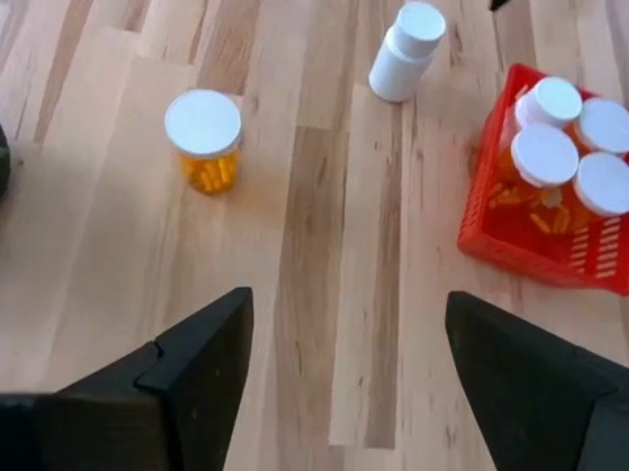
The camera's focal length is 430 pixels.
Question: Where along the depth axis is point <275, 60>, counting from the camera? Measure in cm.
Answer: 35.6 cm.

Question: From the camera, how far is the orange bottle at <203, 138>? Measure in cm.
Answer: 25.0 cm.

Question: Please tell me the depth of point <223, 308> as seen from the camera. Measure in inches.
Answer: 3.6 in.

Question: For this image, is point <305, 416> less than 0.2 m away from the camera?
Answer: No.

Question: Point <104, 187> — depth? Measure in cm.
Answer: 29.9 cm.

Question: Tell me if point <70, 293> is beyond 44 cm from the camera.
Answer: No.

